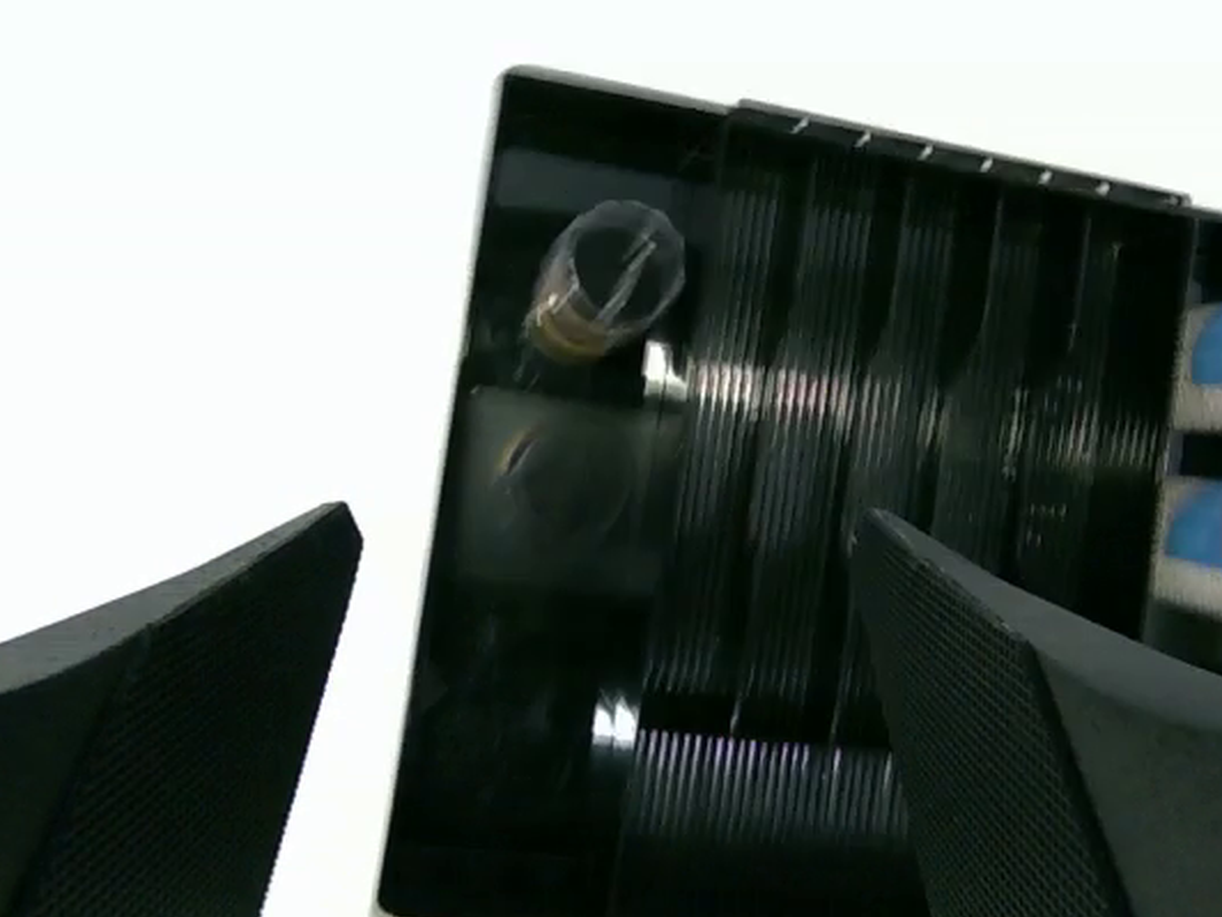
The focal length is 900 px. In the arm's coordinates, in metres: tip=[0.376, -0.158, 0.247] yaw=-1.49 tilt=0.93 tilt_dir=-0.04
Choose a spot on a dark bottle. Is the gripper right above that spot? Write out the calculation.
Dark bottle: pixel (607, 286)
Going straight down, the gripper lands at: (541, 480)
Offset right in the image ≈ 0.015 m
Offset up in the image ≈ 0.063 m
Image right, in the arm's axes = (cos(yaw), sin(yaw)) = (cos(-1.49), sin(-1.49)) = (0.081, -0.997)
Image up, in the arm's axes = (-sin(yaw), cos(yaw)) = (0.997, 0.081)
Move = offset right × image right + offset up × image up = 0.015 × (0.081, -0.997) + 0.063 × (0.997, 0.081) = (0.064, -0.010) m
Target = tip + move = (0.376, -0.158) + (0.064, -0.010) = (0.440, -0.168) m
Distance to move = √(0.064² + (-0.010)²) = 0.065 m
Lined up (within 0.02 m)? 0.065 ≥ 0.02, so no
